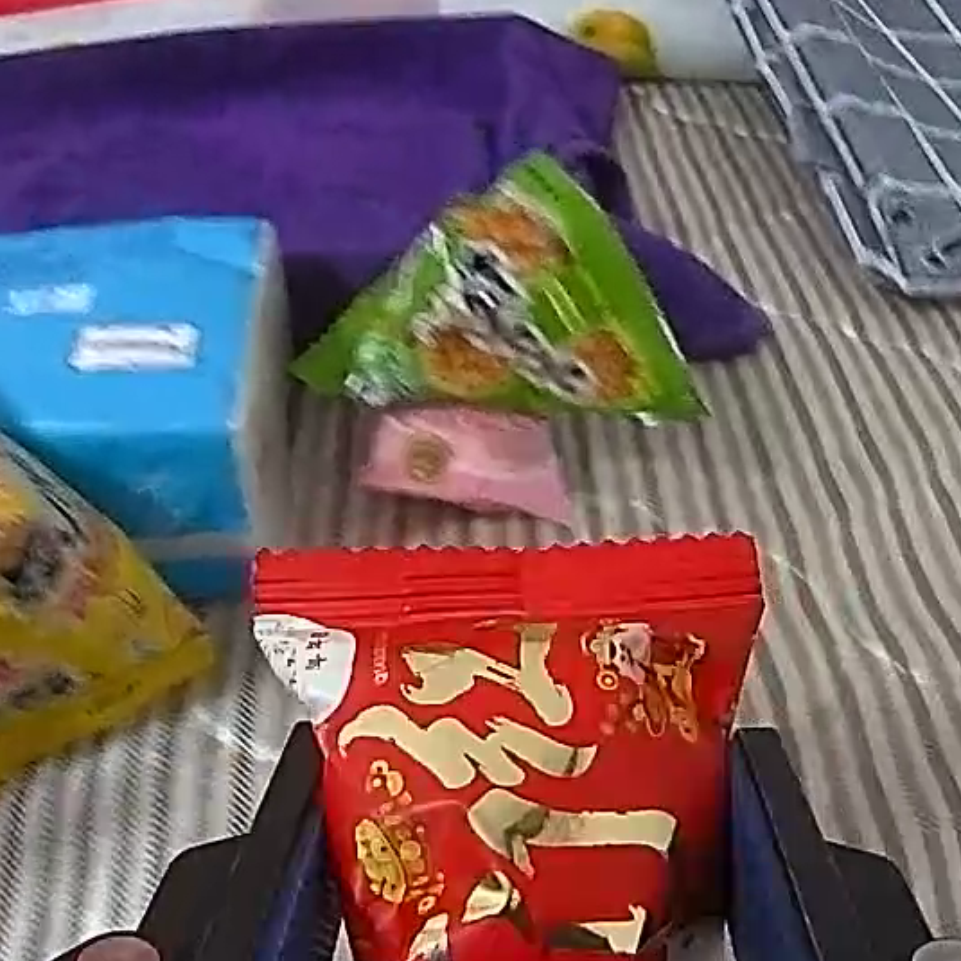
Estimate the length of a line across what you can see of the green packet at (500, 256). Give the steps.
True span ≈ 5.4 cm
Edge pixels: (497, 409), (503, 174)
Span in pixels = √((503 − 497)² + (409 − 174)²) = 235 px
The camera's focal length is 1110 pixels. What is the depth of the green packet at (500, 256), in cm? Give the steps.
Depth = focal length × true span / span in pixels = 1110 × 5.4 / 235 = 25.5 cm
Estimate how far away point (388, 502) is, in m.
0.265
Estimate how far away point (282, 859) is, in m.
0.089
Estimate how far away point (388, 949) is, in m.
0.091
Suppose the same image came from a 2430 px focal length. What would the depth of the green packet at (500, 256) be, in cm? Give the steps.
Depth = focal length × true span / span in pixels = 2430 × 5.4 / 235 = 55.8 cm
